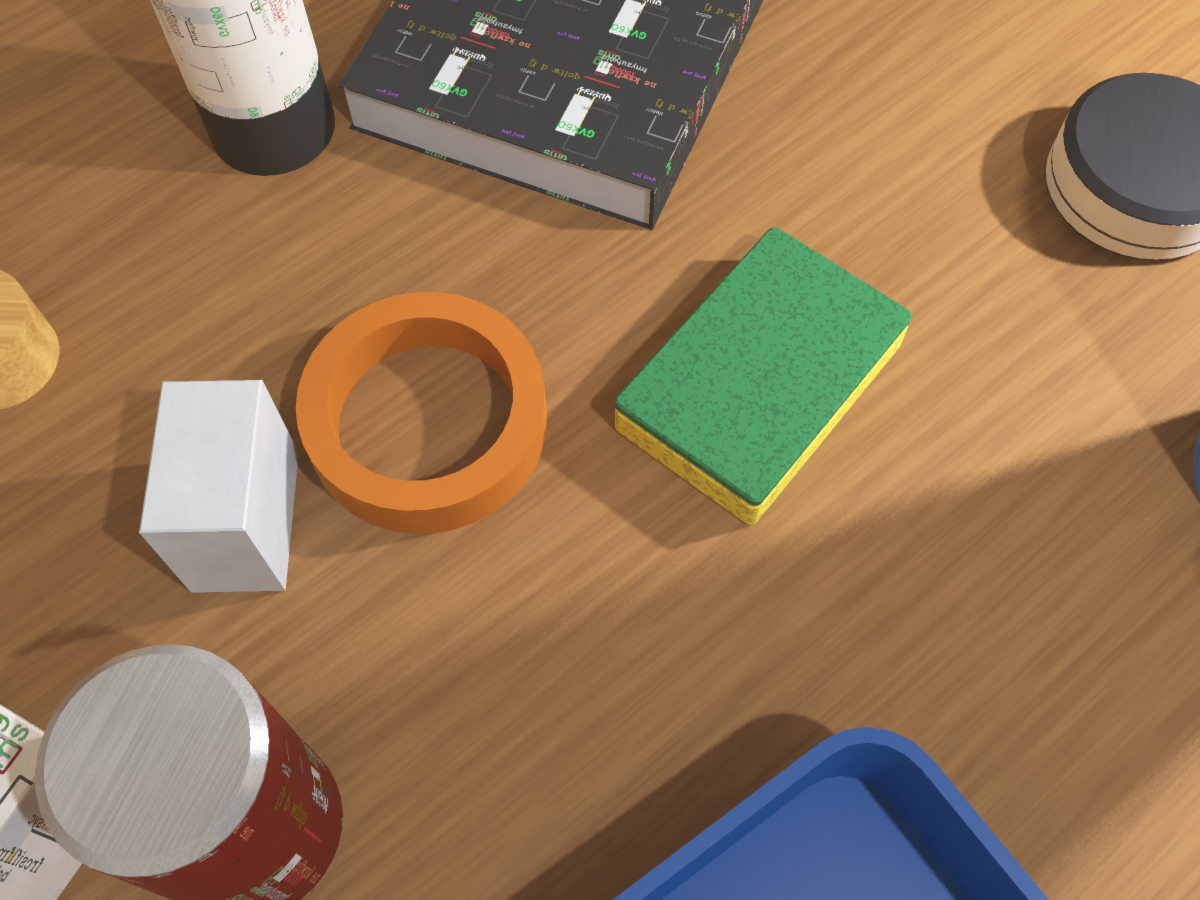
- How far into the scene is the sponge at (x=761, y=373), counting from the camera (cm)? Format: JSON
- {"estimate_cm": 52.3}
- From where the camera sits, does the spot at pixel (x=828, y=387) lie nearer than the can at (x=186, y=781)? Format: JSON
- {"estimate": false}
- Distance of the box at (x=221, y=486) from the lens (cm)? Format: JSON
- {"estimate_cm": 45.9}
